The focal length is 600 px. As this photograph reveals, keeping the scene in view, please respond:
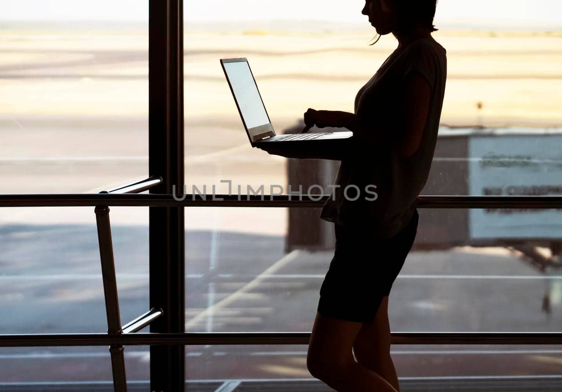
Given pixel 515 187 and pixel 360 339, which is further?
pixel 515 187

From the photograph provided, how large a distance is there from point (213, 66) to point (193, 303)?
0.89m

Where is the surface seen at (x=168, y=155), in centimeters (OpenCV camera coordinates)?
(-36, -13, 190)

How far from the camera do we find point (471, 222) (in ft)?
17.7

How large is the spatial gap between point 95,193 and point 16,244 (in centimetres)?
629

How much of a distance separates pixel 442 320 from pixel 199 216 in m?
4.75

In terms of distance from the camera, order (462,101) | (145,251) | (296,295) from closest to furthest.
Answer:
(145,251)
(462,101)
(296,295)

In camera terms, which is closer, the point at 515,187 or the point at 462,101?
the point at 462,101

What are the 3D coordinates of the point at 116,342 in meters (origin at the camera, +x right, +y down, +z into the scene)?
(-0.38, 0.34, 1.39)

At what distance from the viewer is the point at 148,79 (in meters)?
1.90

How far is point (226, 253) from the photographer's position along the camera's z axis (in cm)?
391

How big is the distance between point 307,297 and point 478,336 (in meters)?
5.27

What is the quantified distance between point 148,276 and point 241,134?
0.72 m

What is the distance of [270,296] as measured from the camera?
654cm

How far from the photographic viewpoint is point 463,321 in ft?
21.5

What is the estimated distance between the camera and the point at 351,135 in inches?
42.9

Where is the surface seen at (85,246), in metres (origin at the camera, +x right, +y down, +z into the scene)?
(-2.63, 0.68, 8.04)

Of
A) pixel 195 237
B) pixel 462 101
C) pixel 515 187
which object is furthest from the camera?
pixel 515 187

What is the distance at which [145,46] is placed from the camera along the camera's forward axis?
216 centimetres

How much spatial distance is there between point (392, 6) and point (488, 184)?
315 centimetres

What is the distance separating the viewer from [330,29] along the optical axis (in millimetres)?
2549

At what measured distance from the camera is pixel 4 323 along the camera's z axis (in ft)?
21.1

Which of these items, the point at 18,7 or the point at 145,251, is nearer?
the point at 145,251
